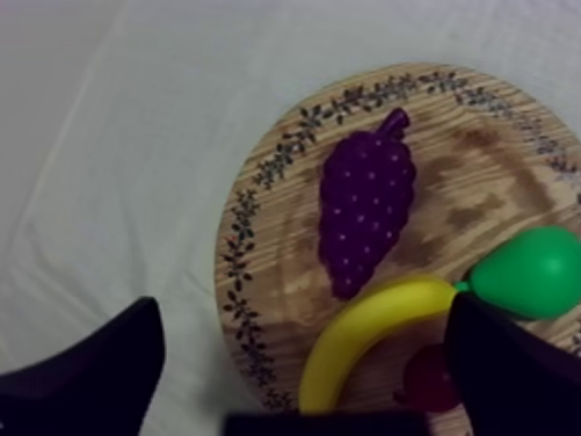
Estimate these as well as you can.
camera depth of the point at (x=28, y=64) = 384 mm.
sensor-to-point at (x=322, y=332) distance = 313 mm.
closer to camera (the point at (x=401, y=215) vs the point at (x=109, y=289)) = The point at (x=401, y=215).
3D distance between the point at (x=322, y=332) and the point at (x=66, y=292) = 276 mm.
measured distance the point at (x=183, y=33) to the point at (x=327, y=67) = 160 mm.
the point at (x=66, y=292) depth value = 419 mm.
